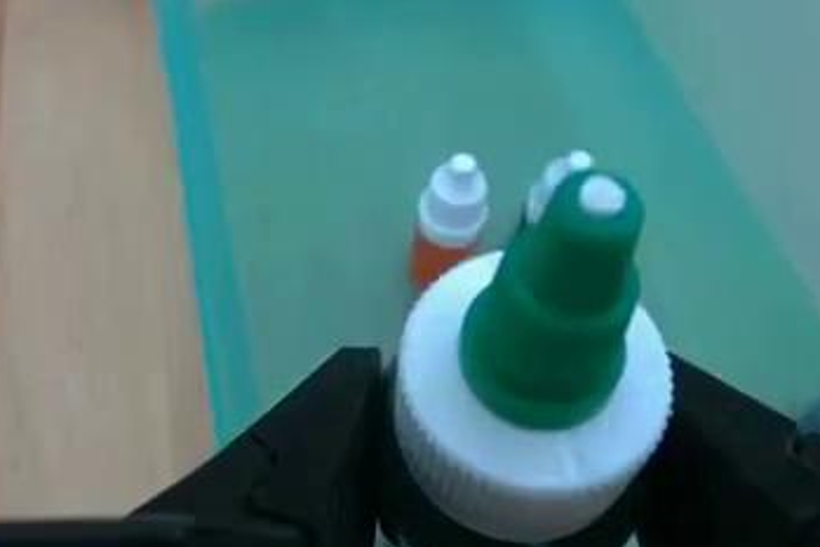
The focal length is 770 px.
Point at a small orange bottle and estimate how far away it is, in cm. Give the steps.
Location: (454, 198)
Opposite edges: (418, 218), (483, 228)
Span in the image = √((483 - 418)² + (228 - 218)²) = 66 px
Real span ≈ 1.7 cm
Depth = focal length · real span / span in the image = 770 · 1.7 / 66 = 19.8 cm
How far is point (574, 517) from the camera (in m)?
0.073
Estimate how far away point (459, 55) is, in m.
0.272
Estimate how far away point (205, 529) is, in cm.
3.7
